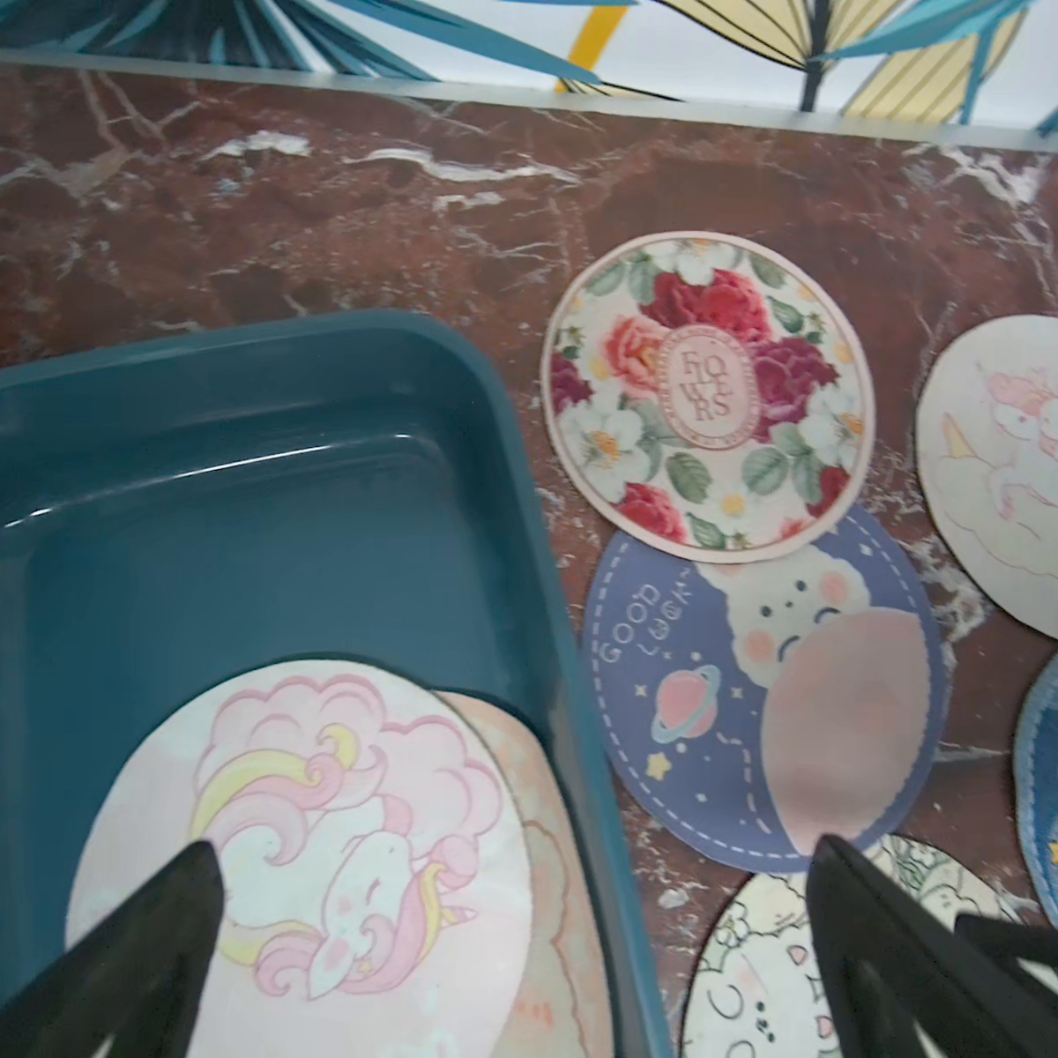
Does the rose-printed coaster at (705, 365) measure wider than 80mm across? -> Yes.
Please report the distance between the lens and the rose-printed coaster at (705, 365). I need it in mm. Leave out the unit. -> 317
